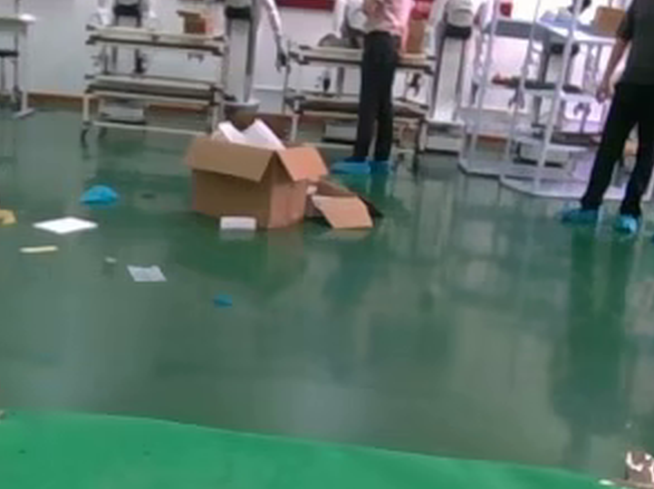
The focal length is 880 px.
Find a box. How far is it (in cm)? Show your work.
Pixel: (239, 179)
Opposite edges: (193, 177), (306, 188)
Size in the image = √((306 − 193)² + (188 − 177)²) = 114 px
True size ≈ 58.4 cm
Distance = focal length × true size / size in the image = 880 × 58.4 / 114 = 450.8 cm
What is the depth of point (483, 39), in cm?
561.1
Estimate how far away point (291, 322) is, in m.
3.254
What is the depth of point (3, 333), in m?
3.001
